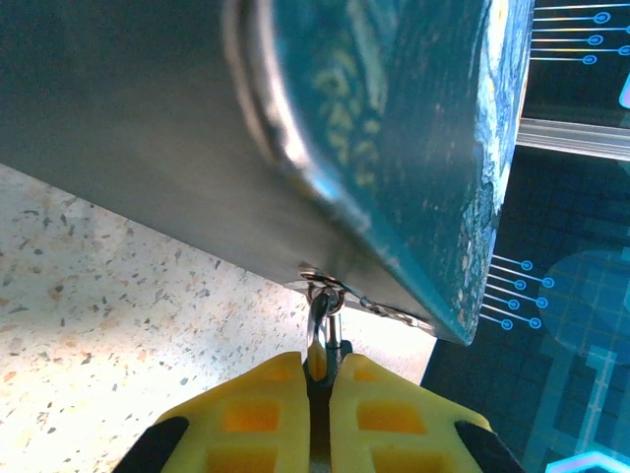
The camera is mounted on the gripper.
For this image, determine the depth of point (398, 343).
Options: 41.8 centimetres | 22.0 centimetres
41.8 centimetres
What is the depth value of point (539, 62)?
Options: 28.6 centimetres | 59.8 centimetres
59.8 centimetres
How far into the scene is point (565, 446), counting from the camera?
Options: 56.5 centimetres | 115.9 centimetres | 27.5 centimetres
56.5 centimetres
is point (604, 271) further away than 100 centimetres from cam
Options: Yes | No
No
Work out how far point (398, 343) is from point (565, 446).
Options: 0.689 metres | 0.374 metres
0.374 metres
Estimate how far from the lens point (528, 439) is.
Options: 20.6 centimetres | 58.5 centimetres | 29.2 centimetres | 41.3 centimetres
58.5 centimetres
